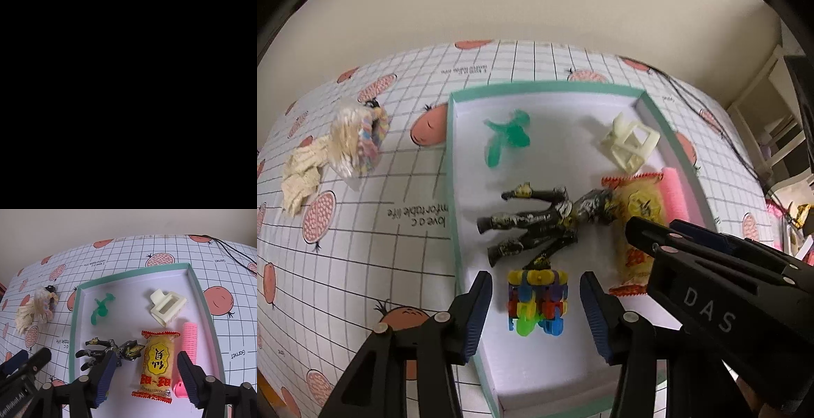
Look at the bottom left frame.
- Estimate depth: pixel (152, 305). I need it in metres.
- 0.231 metres
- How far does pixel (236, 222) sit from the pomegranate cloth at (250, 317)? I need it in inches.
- 12.6 inches
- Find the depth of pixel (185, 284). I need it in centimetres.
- 23.2 centimetres
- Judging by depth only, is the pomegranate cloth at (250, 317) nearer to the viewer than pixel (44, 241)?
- yes
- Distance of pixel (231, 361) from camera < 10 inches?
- yes
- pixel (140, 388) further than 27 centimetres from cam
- no
